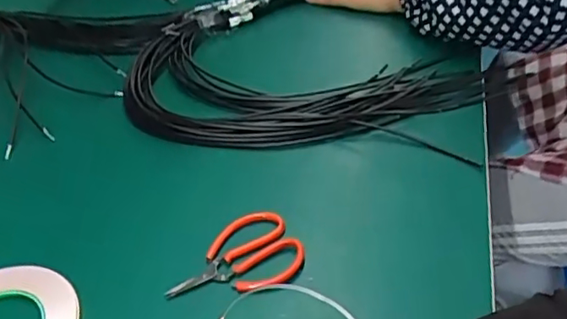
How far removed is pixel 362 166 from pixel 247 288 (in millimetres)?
170

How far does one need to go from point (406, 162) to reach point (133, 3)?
1.787 feet

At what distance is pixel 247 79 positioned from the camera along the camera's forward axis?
82.8 centimetres

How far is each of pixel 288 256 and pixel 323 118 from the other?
0.577 feet

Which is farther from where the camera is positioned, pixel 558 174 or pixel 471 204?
pixel 558 174

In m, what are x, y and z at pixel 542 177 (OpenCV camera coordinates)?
(0.338, 0.023, 0.741)

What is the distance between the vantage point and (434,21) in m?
0.65

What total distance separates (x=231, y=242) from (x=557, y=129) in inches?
27.93

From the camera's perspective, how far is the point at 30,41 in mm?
769

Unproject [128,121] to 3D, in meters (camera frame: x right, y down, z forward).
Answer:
(-0.174, -0.043, 0.645)

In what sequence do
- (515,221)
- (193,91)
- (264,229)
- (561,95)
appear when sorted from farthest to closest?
(561,95), (515,221), (193,91), (264,229)

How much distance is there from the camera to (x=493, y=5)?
1.905 feet

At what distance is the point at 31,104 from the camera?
2.166ft

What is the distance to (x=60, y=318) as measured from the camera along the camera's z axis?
0.49m

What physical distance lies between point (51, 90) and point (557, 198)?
2.107 feet

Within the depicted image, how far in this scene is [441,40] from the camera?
2.143ft

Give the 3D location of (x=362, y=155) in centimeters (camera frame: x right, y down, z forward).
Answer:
(7.7, -0.4, 56.0)

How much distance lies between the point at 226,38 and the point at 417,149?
33.8 cm

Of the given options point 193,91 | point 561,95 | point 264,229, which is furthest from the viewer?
point 561,95

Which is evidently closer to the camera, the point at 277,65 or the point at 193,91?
the point at 193,91

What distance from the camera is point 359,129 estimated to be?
0.59 m

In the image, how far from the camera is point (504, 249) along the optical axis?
0.77 meters

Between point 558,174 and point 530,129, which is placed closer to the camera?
point 558,174
